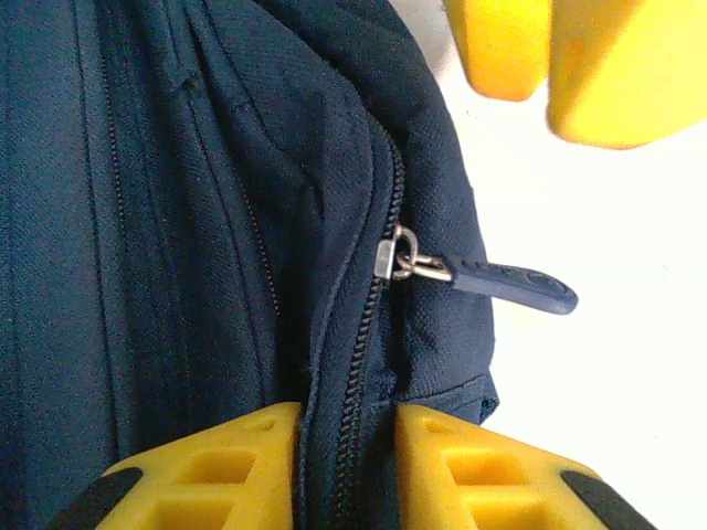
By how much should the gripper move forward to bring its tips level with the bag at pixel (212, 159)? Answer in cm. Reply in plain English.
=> Along where the gripper points, the separation between its tips and the bag at pixel (212, 159) is 3.9 cm.
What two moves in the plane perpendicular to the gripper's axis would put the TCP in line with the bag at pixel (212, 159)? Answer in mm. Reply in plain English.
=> Aligning the claw with the bag at pixel (212, 159) in the gripper's frame takes 34 mm left and 49 mm up.
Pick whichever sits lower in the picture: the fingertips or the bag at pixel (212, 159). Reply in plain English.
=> In the picture, the fingertips appear lower than the bag at pixel (212, 159).
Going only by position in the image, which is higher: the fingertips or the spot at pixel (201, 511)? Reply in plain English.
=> In the image, the fingertips appear higher than the spot at pixel (201, 511).
